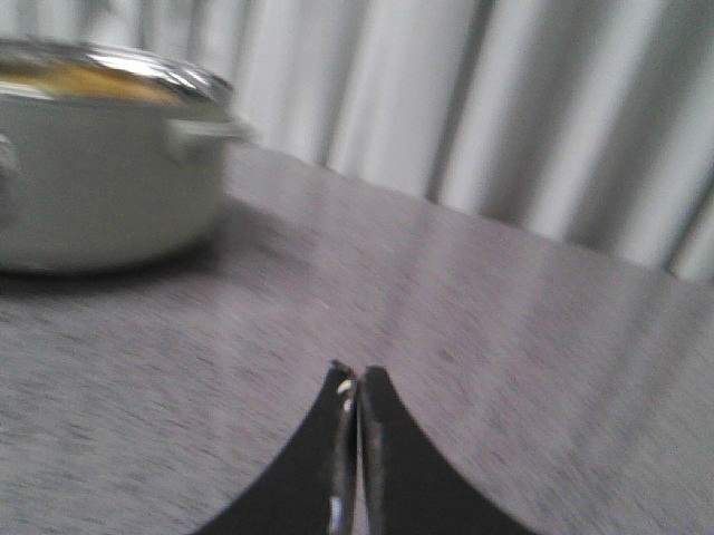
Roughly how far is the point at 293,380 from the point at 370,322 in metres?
0.095

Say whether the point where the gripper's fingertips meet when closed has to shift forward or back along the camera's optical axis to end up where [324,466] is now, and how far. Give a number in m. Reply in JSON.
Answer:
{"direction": "back", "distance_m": 0.039}

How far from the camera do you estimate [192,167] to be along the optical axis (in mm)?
391

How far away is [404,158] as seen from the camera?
719mm

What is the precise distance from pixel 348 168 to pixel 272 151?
0.125 metres

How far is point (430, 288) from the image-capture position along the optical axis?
1.590 ft

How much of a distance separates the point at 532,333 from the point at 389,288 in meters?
0.123

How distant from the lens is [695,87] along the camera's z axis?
588 mm

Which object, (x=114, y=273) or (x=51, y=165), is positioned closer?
(x=51, y=165)

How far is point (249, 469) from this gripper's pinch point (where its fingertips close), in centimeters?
17.7

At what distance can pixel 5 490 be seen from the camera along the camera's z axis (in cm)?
23.2

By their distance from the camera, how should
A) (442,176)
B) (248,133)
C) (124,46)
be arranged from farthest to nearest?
(124,46), (442,176), (248,133)

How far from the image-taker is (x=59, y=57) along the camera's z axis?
1.611 ft

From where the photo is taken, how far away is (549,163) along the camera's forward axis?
2.233 feet

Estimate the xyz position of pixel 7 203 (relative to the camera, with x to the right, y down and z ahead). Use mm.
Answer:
(-214, -32, 333)

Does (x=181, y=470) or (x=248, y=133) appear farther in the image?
(x=248, y=133)

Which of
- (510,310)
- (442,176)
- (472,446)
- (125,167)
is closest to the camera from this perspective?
(472,446)

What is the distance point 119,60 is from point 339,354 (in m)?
0.356

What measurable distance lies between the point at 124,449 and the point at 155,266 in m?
0.191

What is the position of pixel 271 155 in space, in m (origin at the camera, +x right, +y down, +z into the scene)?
(-0.128, -0.143, 0.777)

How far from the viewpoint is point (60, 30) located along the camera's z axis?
93.2 centimetres

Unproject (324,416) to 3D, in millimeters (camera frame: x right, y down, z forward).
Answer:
(-6, 27, 92)

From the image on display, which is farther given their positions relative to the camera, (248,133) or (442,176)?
(442,176)

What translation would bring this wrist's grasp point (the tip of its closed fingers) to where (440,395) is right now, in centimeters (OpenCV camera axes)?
(4.9, 5.7, 23.0)

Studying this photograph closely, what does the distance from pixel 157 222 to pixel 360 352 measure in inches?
6.73

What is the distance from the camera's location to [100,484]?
9.63 inches

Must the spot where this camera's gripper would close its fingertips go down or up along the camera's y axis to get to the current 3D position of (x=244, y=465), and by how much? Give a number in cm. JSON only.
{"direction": "down", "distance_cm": 7.1}
